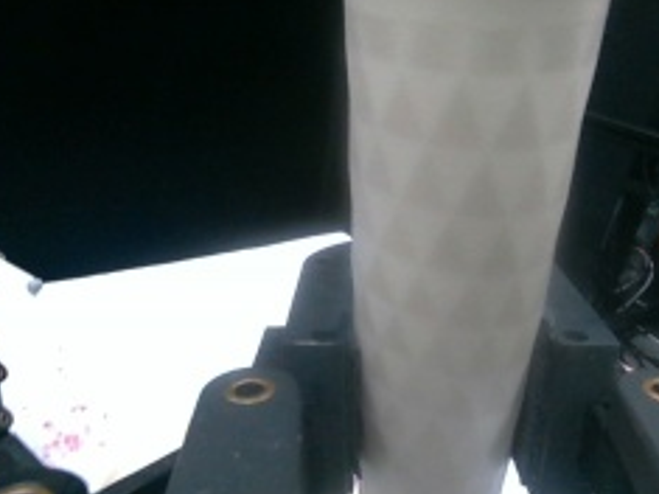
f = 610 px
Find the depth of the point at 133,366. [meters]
0.410
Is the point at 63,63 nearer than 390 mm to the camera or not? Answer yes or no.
no
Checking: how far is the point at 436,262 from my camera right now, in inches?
2.6
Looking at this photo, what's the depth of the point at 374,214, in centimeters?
6.8
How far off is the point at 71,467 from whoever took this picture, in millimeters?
322
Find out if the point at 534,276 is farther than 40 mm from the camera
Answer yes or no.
yes
